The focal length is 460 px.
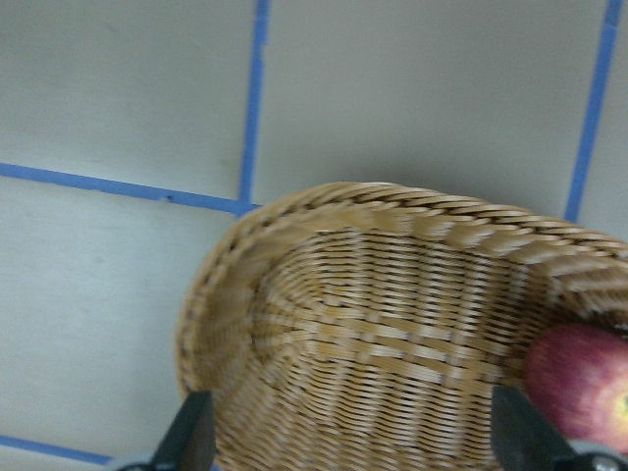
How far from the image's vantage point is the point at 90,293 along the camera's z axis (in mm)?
384

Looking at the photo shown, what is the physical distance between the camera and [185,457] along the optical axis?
116 millimetres

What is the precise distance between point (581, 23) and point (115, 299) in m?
0.415

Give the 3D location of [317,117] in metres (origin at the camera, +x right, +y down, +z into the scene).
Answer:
(0.001, -0.089, 0.344)

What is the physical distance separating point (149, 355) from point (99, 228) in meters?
0.116

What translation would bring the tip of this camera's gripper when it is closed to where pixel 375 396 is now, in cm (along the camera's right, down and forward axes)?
(3.5, 6.9, 19.7)

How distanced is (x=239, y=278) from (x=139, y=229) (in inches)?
4.30

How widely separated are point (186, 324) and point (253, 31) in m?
0.215

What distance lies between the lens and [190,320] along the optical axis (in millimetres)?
300

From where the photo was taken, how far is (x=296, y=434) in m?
0.346

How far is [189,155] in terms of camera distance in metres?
0.357

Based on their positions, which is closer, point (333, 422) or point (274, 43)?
point (274, 43)

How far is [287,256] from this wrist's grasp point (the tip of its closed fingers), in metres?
0.182

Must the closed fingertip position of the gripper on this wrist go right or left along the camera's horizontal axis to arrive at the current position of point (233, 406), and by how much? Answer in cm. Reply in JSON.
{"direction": "left", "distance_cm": 7.2}

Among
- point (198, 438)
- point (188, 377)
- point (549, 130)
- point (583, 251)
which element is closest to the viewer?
point (198, 438)

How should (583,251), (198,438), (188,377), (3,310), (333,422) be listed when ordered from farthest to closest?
(3,310) > (333,422) > (188,377) > (583,251) > (198,438)

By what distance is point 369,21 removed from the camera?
329mm

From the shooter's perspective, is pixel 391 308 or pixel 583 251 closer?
pixel 583 251

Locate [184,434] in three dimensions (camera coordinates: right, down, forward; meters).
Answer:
(-0.034, 0.052, 0.120)

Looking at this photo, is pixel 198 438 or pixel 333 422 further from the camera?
pixel 333 422

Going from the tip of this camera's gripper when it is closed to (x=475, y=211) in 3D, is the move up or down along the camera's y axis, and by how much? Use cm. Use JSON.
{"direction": "up", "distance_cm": 7.2}

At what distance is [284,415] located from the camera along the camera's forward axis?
349 mm

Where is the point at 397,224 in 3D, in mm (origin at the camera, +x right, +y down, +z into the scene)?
(55, -8, 306)

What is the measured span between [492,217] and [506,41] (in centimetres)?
13.9

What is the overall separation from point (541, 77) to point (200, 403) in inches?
12.60

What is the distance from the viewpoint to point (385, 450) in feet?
1.185

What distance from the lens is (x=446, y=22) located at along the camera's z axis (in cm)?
32.6
